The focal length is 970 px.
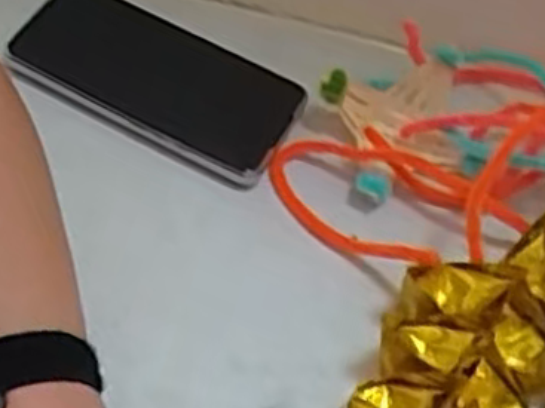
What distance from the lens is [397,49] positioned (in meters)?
0.584

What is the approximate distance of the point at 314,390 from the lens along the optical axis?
46.6 centimetres

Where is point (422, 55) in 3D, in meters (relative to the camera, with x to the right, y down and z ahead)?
(0.081, -0.081, 0.532)

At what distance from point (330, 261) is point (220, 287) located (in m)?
0.060

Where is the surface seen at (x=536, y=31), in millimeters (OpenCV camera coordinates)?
(172, -113, 647)

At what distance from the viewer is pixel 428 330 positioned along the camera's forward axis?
0.472 metres

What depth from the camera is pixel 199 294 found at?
487 millimetres

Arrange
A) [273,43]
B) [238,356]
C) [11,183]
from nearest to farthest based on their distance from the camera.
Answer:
[11,183]
[238,356]
[273,43]

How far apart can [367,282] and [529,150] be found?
0.366 ft

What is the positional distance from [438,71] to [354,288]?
0.135 metres

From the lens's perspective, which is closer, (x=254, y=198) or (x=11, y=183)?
(x=11, y=183)

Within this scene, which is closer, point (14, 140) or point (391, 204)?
point (14, 140)

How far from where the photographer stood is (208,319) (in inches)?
18.93

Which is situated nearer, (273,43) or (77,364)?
(77,364)

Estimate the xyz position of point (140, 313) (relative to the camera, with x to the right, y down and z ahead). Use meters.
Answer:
(-0.065, 0.054, 0.476)

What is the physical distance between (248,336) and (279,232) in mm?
63

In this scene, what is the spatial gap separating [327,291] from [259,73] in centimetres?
13.4

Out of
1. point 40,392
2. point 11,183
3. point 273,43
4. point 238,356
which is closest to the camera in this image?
point 40,392

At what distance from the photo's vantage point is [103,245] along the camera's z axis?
1.604 feet

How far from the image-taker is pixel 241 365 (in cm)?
47.0

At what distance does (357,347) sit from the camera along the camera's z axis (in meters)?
0.480

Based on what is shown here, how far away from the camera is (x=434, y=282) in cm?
47.5

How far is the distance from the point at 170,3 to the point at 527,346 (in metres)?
0.287
